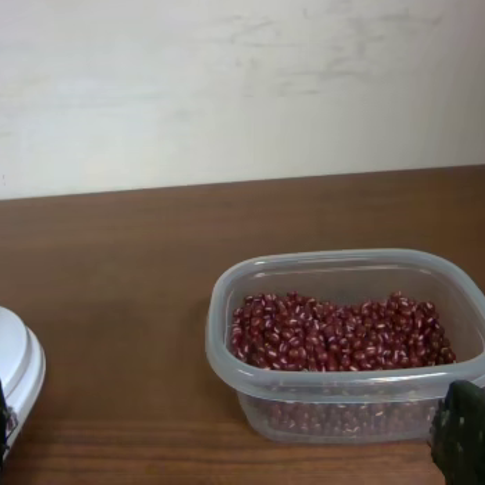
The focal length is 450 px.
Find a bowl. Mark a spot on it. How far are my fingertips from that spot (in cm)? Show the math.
Where the fingertips would meet: at (226, 400), depth: about 9.5 cm
Bowl: at (367, 406), depth: about 23.4 cm
Ahead = object depth - fingertip depth = 23.4 - 9.5 = 13.9 cm
Right of the fingertips: about 7.3 cm
Down from the fingertips: about 5.5 cm
Distance = sqrt(ahead^2 + right^2 + down^2) = sqrt(13.9^2 + 7.3^2 + 5.5^2) = 16.6 cm
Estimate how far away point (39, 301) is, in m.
0.423
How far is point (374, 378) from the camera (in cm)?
21.6
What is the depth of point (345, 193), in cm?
56.2
